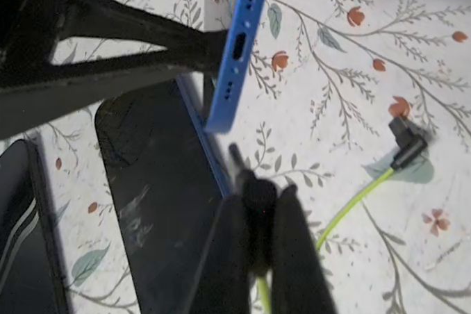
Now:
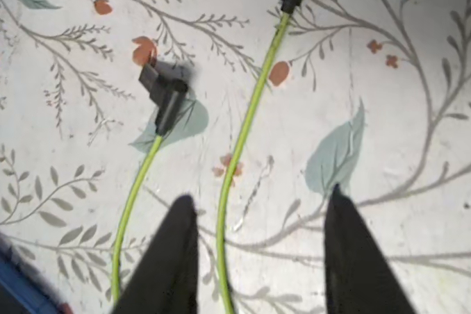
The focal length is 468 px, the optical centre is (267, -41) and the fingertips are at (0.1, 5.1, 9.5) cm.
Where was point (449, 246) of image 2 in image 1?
out of view
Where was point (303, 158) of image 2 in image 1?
out of view
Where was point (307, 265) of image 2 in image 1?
out of view
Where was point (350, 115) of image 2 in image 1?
out of view
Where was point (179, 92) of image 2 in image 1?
[421, 145]
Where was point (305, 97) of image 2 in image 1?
out of view
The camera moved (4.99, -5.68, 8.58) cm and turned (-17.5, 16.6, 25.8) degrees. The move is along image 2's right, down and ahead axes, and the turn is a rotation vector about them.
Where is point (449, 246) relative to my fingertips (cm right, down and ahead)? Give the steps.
Same point in image 1: out of view, so can't triangulate
Depth by eye ≈ 14.0 cm
Right of the camera ≈ 5.5 cm
Down from the camera ≈ 8.0 cm
Offset = (right, down, depth) - fingertips = (5.5, 8.0, 14.0) - (0.1, 5.1, 9.5) = (5.4, 2.9, 4.5) cm
Would closing now pinch that exact spot? no
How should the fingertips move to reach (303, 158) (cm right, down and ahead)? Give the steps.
Same point in image 1: out of view, so can't triangulate
Depth by eye ≈ 15.4 cm
Right of the camera ≈ 1.2 cm
Down from the camera ≈ 6.1 cm
Offset = (right, down, depth) - fingertips = (1.2, 6.1, 15.4) - (0.1, 5.1, 9.5) = (1.1, 1.0, 5.9) cm
Would closing now pinch that exact spot? no
